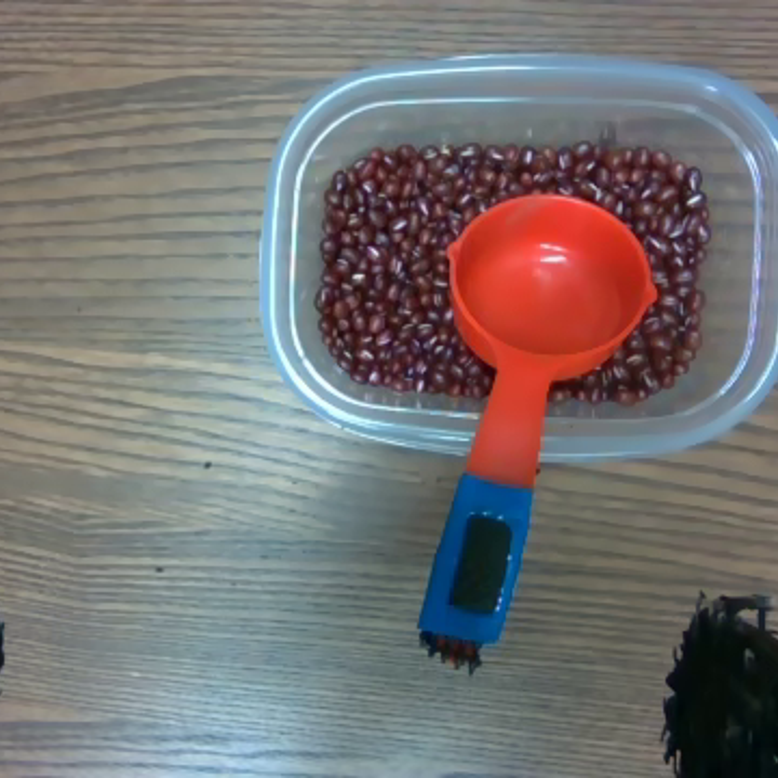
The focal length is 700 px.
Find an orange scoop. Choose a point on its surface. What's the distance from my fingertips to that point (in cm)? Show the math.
Where the fingertips would meet: pixel (343, 643), depth ≈ 9.5 cm
Orange scoop: pixel (554, 292), depth ≈ 24.9 cm
Ahead = object depth − fingertip depth = 24.9 − 9.5 = 15.4 cm
Right of the fingertips ≈ 7.5 cm
Down from the fingertips ≈ -6.8 cm
Straight-line distance = √(ahead² + right² + down²) = √(15.4² + 7.5² + (-6.8)²) = 18.4 cm
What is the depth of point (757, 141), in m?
0.20
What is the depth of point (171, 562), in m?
0.30
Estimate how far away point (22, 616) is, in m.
0.31
